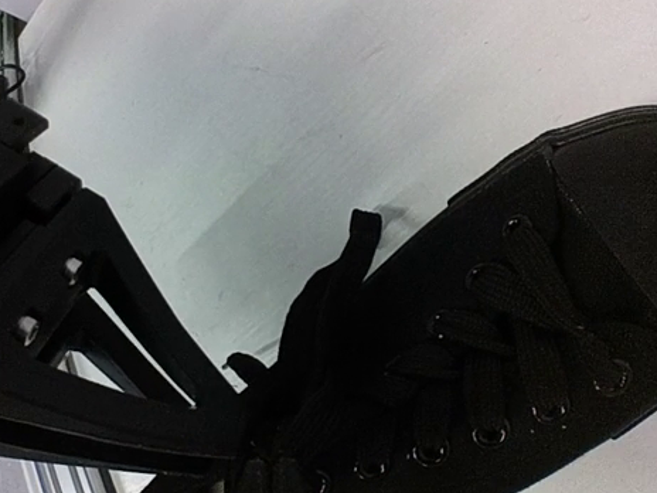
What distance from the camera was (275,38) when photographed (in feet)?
0.761

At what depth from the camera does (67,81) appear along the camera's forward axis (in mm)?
351

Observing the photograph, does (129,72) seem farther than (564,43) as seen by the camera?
Yes

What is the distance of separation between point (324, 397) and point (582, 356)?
70 millimetres

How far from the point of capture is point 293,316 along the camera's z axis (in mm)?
160

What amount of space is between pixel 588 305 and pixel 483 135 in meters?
0.084

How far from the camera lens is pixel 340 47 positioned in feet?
0.690

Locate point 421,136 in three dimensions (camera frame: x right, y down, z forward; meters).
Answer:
(0.036, -0.042, 0.185)

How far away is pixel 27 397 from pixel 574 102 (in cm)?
18.5

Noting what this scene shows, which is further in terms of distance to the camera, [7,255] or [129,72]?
[129,72]

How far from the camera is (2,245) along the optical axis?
0.315 ft

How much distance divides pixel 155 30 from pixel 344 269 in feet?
0.755

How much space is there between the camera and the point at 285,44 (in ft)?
0.747

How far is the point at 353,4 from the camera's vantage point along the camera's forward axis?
8.25 inches

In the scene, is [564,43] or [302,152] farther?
[302,152]

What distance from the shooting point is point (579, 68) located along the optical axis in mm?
155

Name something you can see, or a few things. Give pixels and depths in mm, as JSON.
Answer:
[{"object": "shoe", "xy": [625, 216], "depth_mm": 109}]

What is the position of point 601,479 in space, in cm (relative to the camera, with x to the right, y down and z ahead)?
(9.2, 7.7, 13.3)
